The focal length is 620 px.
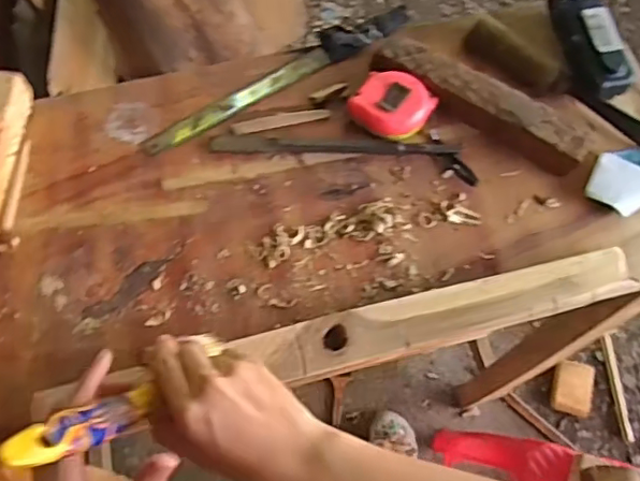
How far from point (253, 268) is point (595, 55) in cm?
38.4

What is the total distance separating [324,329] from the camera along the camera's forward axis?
50.6cm

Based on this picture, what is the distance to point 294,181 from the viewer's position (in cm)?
57.7

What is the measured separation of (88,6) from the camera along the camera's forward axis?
1.43 m

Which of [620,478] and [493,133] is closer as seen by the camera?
[493,133]

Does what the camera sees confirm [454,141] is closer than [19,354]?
No

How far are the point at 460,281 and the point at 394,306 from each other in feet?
0.25

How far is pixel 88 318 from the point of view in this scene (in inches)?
20.64

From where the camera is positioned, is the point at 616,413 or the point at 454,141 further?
the point at 616,413

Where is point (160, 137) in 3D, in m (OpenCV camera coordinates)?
(-0.154, -0.099, 0.598)

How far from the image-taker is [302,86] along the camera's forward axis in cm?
62.4

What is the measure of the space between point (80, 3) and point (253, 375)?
1294 millimetres

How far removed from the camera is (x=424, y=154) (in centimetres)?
59.9

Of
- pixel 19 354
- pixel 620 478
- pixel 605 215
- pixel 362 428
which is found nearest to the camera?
pixel 19 354

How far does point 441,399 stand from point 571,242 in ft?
2.94

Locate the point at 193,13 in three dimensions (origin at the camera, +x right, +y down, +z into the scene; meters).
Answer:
(-0.263, -0.474, 1.294)

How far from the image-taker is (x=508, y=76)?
0.63m

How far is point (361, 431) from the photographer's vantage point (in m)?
1.36

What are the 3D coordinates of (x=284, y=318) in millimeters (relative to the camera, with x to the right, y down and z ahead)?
(-31, 66, 530)

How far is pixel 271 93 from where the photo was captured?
62.0cm

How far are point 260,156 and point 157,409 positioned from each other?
0.894ft

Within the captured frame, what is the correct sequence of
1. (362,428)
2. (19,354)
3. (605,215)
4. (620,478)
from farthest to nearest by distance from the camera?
(362,428), (620,478), (605,215), (19,354)

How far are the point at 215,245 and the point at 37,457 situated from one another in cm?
26.2
